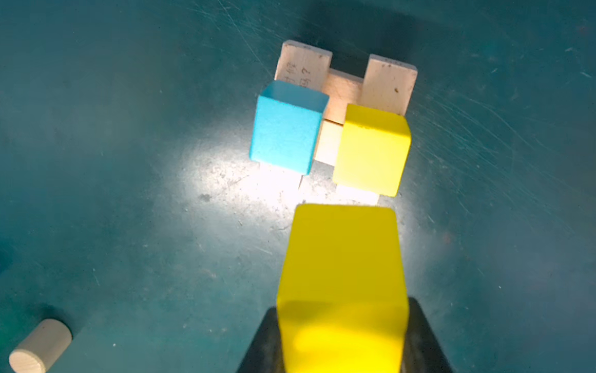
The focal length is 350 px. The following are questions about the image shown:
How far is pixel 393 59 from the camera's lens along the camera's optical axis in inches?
7.32

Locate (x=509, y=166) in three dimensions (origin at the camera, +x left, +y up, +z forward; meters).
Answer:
(-0.129, 0.012, 0.201)

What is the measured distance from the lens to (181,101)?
0.734 ft

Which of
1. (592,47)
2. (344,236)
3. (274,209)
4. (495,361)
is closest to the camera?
(344,236)

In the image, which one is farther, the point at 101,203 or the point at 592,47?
the point at 101,203

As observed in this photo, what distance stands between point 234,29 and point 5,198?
224 millimetres

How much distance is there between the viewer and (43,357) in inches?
12.62

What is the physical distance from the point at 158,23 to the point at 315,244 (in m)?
0.176

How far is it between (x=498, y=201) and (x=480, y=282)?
5.9 cm

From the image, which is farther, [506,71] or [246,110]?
[246,110]

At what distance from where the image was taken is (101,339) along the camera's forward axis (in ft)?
1.119

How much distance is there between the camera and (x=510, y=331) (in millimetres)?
255

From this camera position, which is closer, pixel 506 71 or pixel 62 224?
pixel 506 71

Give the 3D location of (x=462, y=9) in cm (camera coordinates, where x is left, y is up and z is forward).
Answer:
(-8.8, 8.8, 16.7)

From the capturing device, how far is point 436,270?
24.4cm

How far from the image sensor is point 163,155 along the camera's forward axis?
24.5 cm

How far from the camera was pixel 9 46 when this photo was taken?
0.752 feet

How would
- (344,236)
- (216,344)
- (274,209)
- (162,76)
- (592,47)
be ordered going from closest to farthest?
1. (344,236)
2. (592,47)
3. (162,76)
4. (274,209)
5. (216,344)

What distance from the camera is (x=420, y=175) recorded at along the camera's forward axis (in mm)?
215

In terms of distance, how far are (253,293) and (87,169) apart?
0.146 m

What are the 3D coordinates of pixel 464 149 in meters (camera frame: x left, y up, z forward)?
(-0.102, 0.022, 0.202)

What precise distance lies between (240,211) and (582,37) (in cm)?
22.8

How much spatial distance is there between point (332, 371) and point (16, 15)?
0.265 metres
